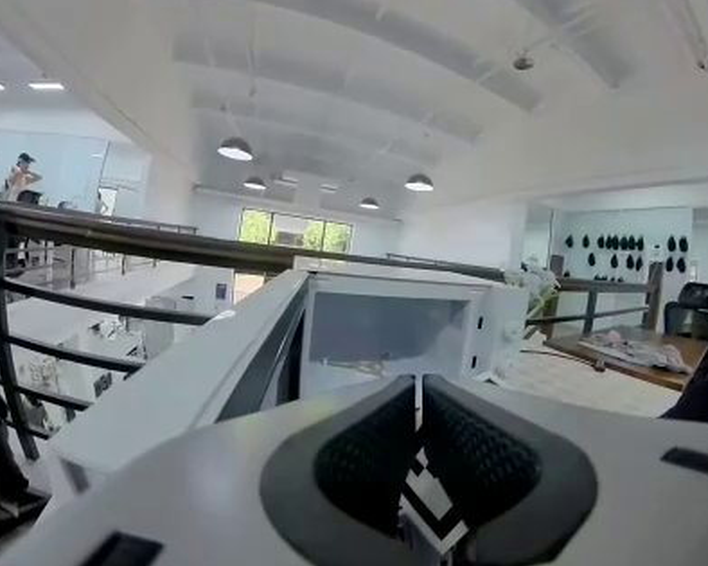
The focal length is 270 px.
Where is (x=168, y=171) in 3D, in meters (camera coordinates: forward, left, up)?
(4.266, 3.324, 1.804)

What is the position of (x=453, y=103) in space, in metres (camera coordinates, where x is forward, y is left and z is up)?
(3.401, -1.421, 2.744)

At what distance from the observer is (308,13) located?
214.7cm

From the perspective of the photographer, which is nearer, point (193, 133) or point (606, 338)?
point (606, 338)

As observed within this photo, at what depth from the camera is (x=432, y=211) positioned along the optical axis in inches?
213.97

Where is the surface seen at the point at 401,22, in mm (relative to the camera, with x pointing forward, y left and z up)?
(2215, -376, 2892)

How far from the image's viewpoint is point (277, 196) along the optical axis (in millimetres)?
6080

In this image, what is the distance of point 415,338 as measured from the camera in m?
0.642

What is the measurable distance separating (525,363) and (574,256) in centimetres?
453.1

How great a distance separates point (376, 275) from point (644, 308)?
2.869m

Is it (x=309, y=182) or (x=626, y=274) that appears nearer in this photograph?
(x=626, y=274)

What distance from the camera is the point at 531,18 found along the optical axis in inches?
60.47

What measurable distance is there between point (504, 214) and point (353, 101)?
3137 mm

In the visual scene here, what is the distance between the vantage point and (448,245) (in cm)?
506.9

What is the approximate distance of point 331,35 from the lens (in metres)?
2.559

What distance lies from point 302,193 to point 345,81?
2.943m

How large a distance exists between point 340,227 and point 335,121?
2471mm

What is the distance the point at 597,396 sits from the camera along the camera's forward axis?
45.8cm

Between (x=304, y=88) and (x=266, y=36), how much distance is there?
990 mm

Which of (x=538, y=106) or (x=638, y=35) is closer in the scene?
(x=638, y=35)

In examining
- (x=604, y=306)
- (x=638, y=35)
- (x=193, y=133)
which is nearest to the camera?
(x=638, y=35)

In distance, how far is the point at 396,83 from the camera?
128.52 inches

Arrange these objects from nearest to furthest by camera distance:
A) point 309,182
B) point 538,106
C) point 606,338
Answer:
point 606,338, point 538,106, point 309,182
